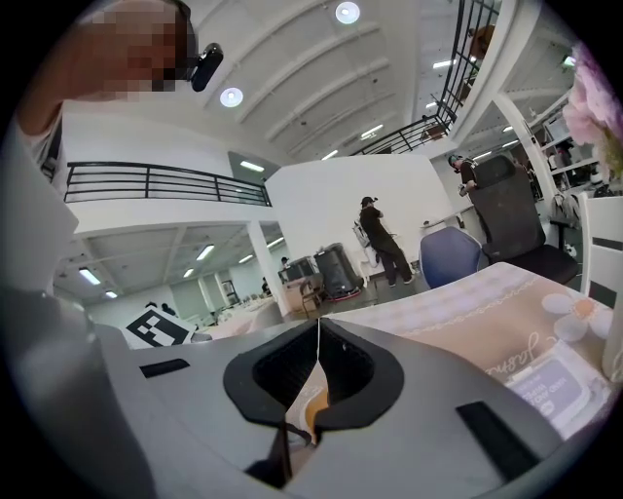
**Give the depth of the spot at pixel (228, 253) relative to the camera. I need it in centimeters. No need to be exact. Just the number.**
483

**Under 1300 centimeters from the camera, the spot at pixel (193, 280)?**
Yes

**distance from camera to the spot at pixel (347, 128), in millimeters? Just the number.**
5132

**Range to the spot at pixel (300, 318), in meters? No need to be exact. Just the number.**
2.41

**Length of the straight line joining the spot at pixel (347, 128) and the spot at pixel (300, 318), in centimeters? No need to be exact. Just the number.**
701

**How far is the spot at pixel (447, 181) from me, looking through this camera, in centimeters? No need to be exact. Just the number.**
330

